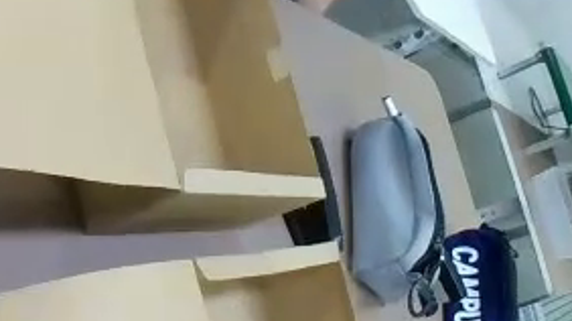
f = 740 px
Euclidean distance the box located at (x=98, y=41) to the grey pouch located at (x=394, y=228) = 42.9cm
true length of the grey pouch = 22.3cm
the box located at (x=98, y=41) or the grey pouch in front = the box
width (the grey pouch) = 9.6cm
